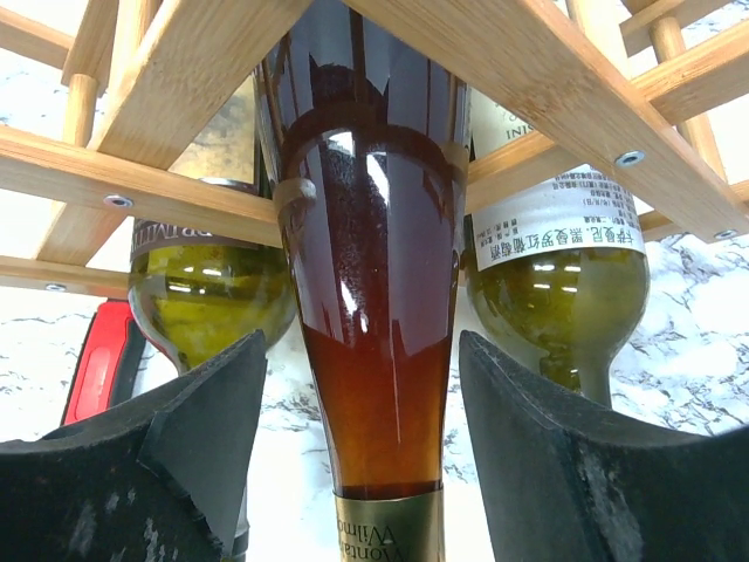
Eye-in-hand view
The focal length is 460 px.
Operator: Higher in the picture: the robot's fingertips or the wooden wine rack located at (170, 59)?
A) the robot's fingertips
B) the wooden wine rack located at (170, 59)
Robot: B
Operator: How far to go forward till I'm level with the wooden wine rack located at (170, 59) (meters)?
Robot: 0.018m.
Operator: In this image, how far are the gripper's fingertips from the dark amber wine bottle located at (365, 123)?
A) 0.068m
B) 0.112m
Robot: A
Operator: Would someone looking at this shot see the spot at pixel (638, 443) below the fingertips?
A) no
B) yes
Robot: B
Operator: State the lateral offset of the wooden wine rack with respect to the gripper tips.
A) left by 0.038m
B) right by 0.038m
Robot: A
